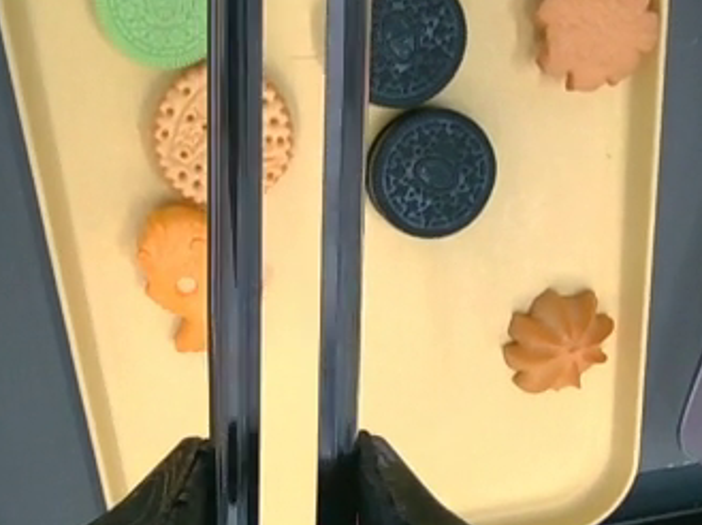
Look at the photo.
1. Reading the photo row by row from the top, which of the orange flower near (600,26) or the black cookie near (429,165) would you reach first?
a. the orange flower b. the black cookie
a
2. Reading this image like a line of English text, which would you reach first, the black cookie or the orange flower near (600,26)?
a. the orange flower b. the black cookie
b
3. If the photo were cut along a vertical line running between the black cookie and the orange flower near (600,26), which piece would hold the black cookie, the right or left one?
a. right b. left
b
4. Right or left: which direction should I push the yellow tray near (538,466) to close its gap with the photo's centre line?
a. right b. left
b
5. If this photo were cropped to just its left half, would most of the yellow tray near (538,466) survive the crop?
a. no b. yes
a
